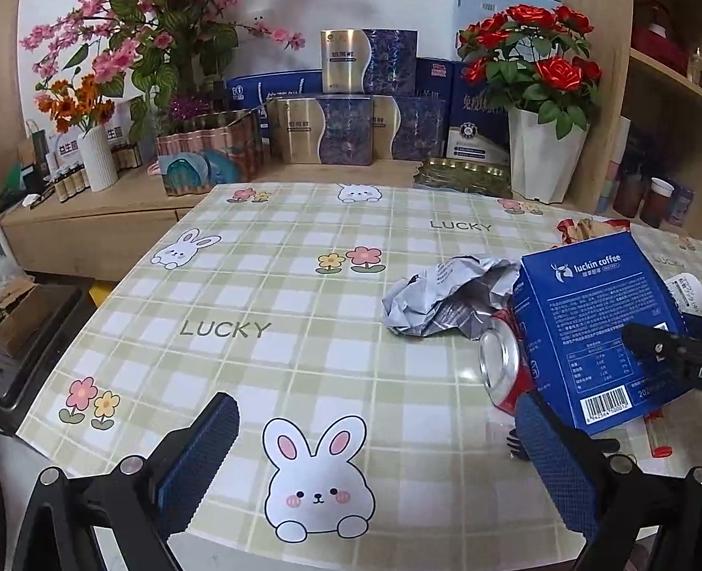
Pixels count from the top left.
real distance the table located at (277, 282) to the red can located at (504, 365): 24cm.
estimated depth of the table located at (277, 282): 37cm.
the red can located at (504, 365) depth: 24cm.
